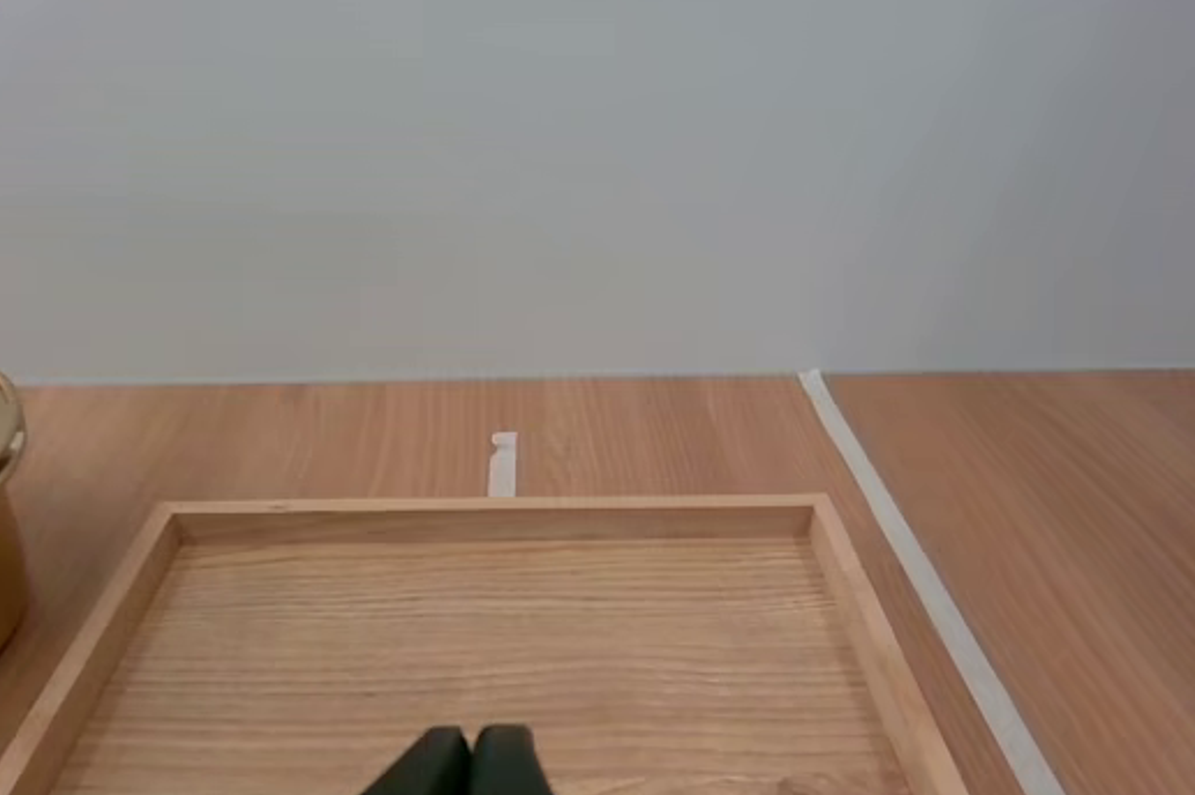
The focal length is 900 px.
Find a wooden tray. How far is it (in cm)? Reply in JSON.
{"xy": [696, 655], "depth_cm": 30.0}
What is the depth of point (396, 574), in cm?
33.3
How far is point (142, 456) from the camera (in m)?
0.42
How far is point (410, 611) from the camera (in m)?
0.32
